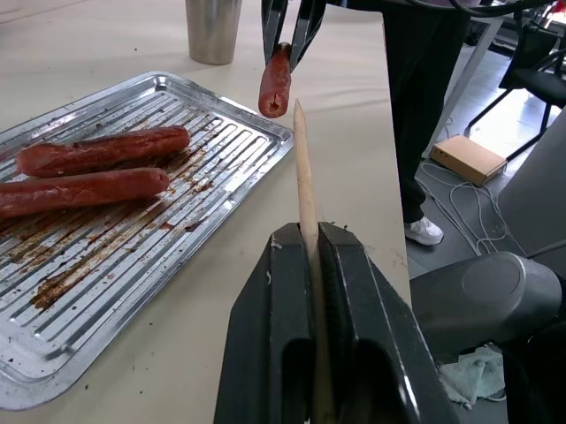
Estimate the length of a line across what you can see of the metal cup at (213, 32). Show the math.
Real span ≈ 5.0 cm
Opposite edges: (187, 32), (236, 32)
Span in the image = 236 - 187 = 49 px
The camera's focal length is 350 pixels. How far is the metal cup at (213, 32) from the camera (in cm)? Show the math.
Distance from the camera = focal length * real span / span in the image = 350 * 5.0 / 49 = 35.7 cm
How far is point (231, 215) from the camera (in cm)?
19.9
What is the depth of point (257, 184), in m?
0.214
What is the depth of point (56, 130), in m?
0.219
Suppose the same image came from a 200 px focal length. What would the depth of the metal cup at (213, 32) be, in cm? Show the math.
Distance from the camera = focal length * real span / span in the image = 200 * 5.0 / 49 = 20.4 cm
